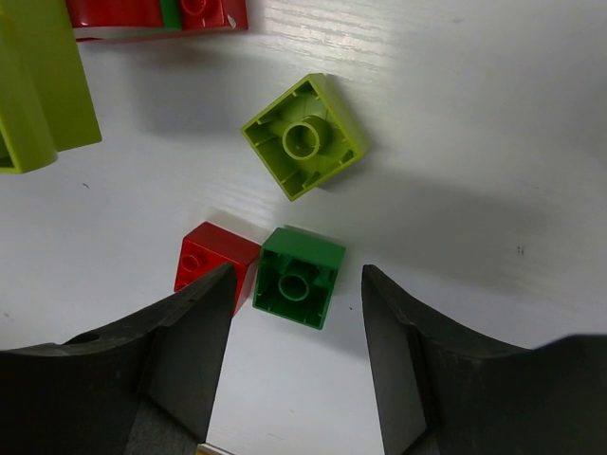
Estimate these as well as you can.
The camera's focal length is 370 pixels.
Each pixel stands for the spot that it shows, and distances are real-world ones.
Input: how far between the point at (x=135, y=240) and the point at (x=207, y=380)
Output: ~10.9 centimetres
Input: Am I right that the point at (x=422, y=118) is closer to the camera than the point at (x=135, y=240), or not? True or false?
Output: true
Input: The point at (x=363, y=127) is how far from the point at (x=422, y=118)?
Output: Straight line: 2.2 centimetres.
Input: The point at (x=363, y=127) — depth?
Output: The camera is 14.2 centimetres from the point at (x=363, y=127).
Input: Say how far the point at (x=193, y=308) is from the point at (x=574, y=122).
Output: approx 13.4 centimetres
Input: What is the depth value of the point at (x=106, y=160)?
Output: Maybe 17.9 centimetres.
